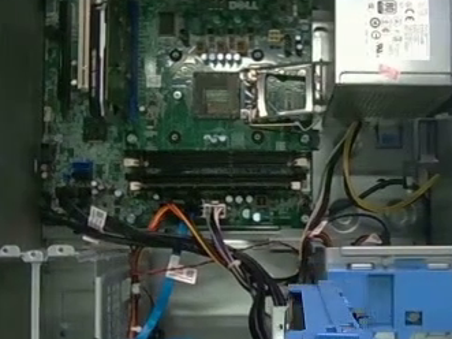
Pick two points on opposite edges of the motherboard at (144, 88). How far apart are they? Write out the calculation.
Physical size ≈ 23.7 cm
Opposite edges: (46, 84), (308, 95)
Size in pixels = √((308 − 46)² + (95 − 84)²) = 262 px
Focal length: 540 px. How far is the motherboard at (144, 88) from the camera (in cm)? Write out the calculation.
Distance from the camera = focal length × physical size / size in pixels = 540 × 23.7 / 262 = 48.8 cm
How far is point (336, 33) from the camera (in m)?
0.352
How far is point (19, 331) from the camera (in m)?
0.446
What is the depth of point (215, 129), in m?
0.489
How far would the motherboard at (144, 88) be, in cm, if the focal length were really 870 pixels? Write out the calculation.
Distance from the camera = focal length × physical size / size in pixels = 870 × 23.7 / 262 = 78.7 cm
